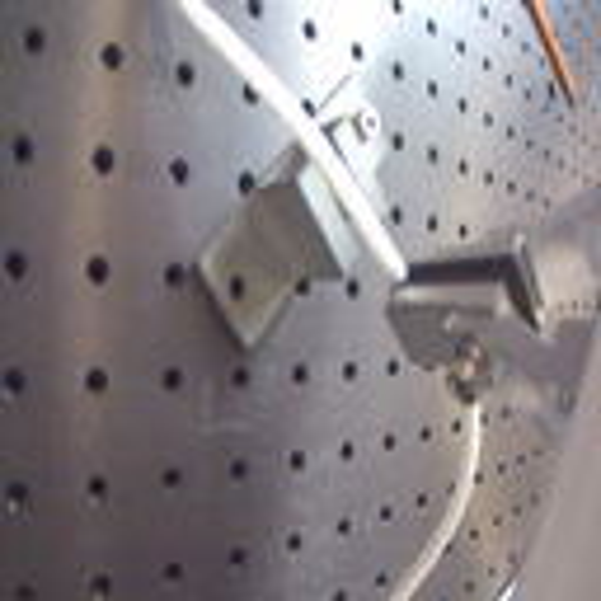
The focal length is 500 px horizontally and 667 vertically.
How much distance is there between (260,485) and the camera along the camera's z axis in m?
0.170

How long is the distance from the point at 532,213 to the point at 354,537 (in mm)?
188

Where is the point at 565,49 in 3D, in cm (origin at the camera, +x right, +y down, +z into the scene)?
(19.8, -14.6, 32.2)

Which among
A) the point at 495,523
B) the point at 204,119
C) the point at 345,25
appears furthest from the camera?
the point at 495,523

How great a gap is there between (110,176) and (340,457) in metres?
0.118

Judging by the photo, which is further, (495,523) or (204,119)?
(495,523)

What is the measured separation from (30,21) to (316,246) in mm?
102

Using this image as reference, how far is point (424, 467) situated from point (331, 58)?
144 mm

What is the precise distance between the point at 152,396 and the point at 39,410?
0.115ft

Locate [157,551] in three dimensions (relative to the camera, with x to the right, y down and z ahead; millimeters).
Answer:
(-48, 60, 147)

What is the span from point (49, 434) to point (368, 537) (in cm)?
13.5

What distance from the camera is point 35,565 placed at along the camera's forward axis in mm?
123

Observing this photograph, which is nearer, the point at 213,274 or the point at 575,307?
the point at 213,274

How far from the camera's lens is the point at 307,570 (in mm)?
184

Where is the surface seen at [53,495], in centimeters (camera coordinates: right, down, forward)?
(-7.3, 4.2, 12.7)

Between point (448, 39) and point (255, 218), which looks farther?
point (448, 39)

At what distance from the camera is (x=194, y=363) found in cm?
15.4

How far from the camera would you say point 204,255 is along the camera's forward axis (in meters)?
0.150

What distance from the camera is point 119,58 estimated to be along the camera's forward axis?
0.140 m

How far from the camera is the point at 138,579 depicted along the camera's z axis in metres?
0.143

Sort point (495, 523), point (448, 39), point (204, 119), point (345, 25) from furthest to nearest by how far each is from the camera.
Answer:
point (495, 523) → point (448, 39) → point (345, 25) → point (204, 119)

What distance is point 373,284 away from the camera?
0.200 m

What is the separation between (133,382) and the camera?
0.467 ft
